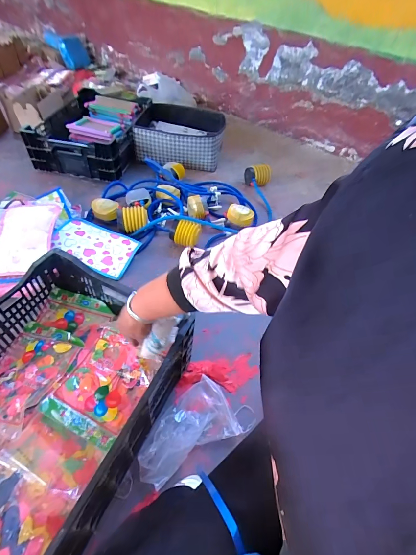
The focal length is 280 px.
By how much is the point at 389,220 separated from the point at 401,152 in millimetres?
45

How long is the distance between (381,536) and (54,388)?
0.625 m

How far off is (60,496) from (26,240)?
73.5cm

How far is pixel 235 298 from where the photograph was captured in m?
0.392

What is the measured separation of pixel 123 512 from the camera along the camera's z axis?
578 mm

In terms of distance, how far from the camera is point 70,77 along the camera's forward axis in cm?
183.5

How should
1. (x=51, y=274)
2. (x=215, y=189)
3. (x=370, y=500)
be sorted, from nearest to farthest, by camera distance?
1. (x=370, y=500)
2. (x=51, y=274)
3. (x=215, y=189)

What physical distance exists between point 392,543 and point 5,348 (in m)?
0.791

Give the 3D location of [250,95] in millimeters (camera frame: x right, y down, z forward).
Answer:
(281, -1196, 1867)

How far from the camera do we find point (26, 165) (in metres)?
1.399

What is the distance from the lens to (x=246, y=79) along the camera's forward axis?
6.004ft

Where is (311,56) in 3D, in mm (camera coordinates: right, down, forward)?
(540, -1162, 1493)

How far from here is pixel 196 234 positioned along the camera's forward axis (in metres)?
1.033

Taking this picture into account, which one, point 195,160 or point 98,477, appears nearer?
point 98,477

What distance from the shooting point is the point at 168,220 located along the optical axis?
1118 millimetres

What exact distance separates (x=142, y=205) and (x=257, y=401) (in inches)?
33.14

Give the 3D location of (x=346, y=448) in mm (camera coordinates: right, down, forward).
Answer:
(76, 94, 156)

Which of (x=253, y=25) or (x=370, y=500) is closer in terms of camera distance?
(x=370, y=500)

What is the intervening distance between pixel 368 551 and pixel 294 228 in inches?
8.41

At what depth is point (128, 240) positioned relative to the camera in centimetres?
104.7

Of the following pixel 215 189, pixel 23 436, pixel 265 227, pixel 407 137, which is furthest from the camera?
pixel 215 189

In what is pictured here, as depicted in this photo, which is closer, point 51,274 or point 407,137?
point 407,137

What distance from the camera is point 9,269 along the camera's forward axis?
864mm
